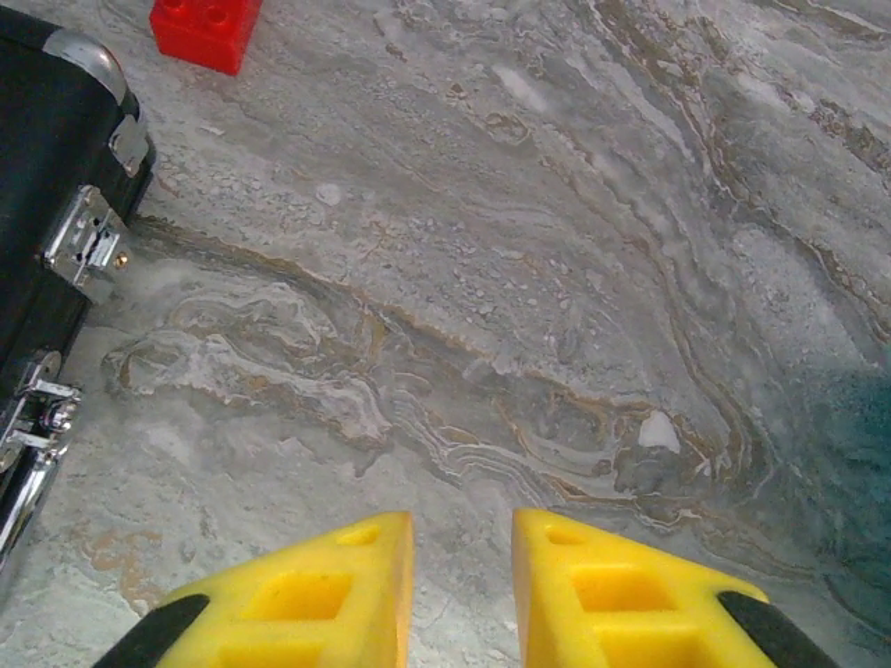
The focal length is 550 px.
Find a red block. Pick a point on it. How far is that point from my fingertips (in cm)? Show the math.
Where the fingertips would meet: pixel (460, 540), depth ≈ 9.3 cm
Red block: pixel (205, 34), depth ≈ 21.6 cm
Ahead = object depth - fingertip depth = 21.6 - 9.3 = 12.3 cm
Right of the fingertips ≈ -10.0 cm
Down from the fingertips ≈ -15.5 cm
Total distance = √(ahead² + right² + down²) = √(12.3² + (-10.0)² + (-15.5)²) = 22.2 cm
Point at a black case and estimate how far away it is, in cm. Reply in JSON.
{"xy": [75, 145], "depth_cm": 14.9}
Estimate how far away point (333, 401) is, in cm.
21.1
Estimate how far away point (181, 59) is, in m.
0.228
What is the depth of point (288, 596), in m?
0.072
